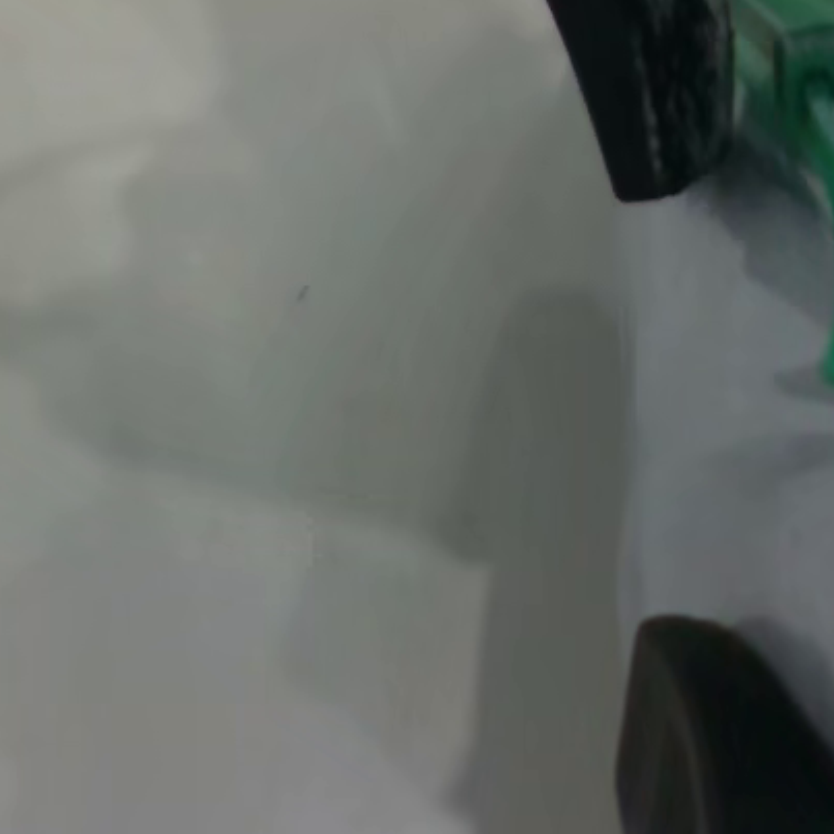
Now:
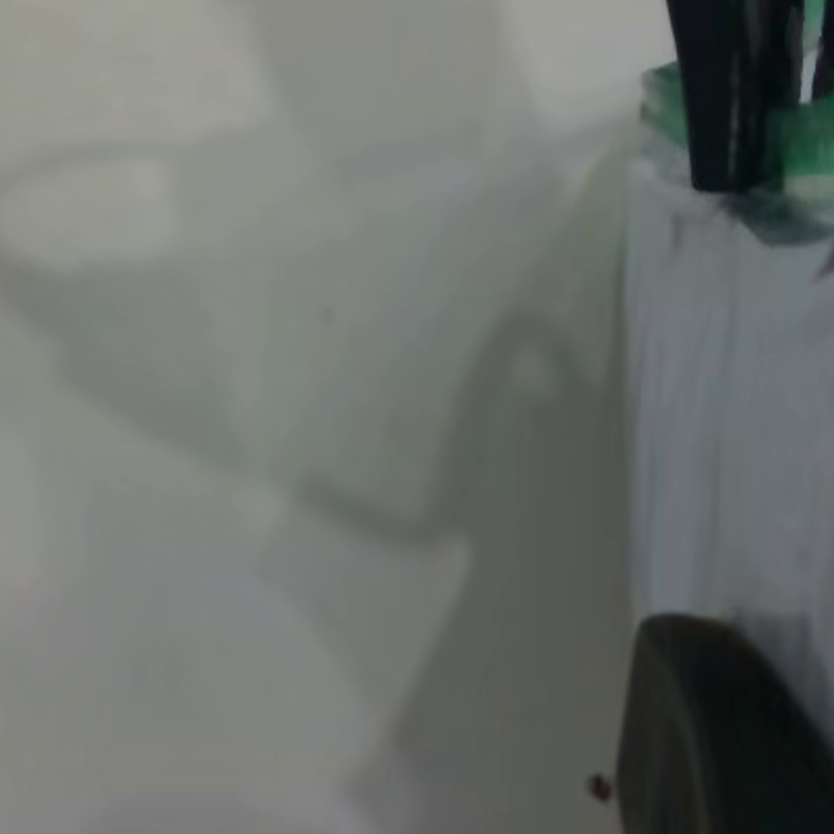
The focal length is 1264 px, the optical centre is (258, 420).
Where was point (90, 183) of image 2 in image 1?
[28, 201]
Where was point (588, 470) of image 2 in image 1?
[602, 440]
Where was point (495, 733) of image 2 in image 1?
[536, 749]
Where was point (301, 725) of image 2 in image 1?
[327, 770]
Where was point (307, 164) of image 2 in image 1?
[257, 141]
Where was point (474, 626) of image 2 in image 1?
[499, 633]
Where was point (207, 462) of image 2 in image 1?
[193, 493]
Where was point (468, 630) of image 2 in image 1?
[493, 638]
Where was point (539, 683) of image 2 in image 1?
[576, 688]
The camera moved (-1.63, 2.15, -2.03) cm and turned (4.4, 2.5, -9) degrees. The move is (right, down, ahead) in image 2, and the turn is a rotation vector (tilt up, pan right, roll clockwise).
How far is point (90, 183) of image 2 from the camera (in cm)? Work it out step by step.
Same point in image 1: (28, 201)
Lens distortion: small
With the camera's turn undone = (28, 201) rotated by (-4.4, -2.5, 9) degrees = (3, 261)
Disparity in x = 3 - 90 = -87 px
Pixels from centre = 3 - 258 = -255 px
Depth = (focal length * move right - pixels from centre * move ahead) / disparity = (1264 * (-1.63) - (-255) * (-2.03)) / (-87) = (-2060.32 - 517.65) / (-87) = -2577.97 / (-87) = 29.6 cm
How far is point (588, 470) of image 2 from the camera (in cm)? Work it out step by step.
Same point in image 1: (602, 440)
Lens distortion: small
With the camera's turn undone = (602, 440) rotated by (-4.4, -2.5, 9) degrees = (531, 585)
Disparity in y = 585 - 470 = 115 px
Pixels from centre = 585 - 420 = 165 px
Depth = (focal length * move down - pixels from centre * move ahead) / disparity = (1264 * 2.15 - 165 * (-2.03)) / 115 = (2717.6 - (-334.95)) / 115 = 3052.55 / 115 = 26.5 cm
